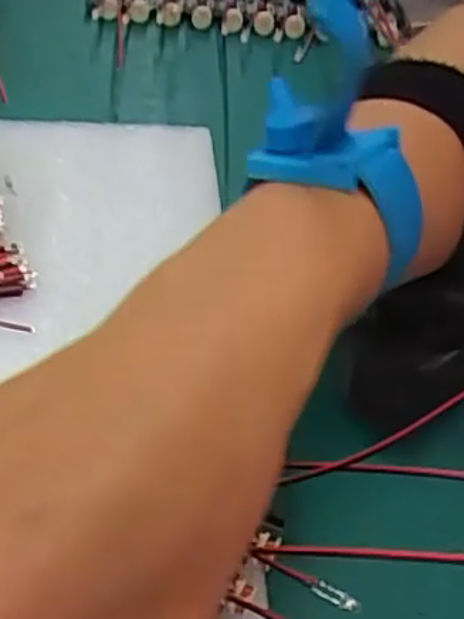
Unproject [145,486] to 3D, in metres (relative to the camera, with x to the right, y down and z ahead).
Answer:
(-0.015, 0.030, 0.136)

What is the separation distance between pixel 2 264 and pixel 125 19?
0.609 ft

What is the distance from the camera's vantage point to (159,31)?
41.6 cm

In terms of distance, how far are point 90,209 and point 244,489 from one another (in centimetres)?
18.5

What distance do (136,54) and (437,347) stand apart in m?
0.239

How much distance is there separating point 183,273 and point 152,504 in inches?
2.34

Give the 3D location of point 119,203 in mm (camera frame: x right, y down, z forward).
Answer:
(-43, -40, 316)

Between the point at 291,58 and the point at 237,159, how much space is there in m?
0.056

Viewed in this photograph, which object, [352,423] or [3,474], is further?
[352,423]

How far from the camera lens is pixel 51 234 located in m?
0.298

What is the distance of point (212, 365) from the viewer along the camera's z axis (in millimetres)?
154

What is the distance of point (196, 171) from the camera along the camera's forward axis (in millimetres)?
334

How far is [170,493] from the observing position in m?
0.139

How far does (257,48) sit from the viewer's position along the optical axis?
42.2cm

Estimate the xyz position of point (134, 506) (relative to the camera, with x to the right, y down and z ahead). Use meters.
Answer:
(-0.017, 0.034, 0.135)

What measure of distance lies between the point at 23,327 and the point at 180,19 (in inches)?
9.02

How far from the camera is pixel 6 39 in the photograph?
0.418 meters

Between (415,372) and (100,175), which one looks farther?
(100,175)

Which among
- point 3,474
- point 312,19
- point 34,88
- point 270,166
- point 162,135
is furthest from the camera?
point 312,19

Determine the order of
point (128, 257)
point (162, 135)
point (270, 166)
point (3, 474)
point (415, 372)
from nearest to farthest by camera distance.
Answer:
point (3, 474), point (270, 166), point (415, 372), point (128, 257), point (162, 135)

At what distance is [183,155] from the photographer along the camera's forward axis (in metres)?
0.340

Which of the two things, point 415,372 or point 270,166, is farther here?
point 415,372

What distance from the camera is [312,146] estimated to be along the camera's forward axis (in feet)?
0.659
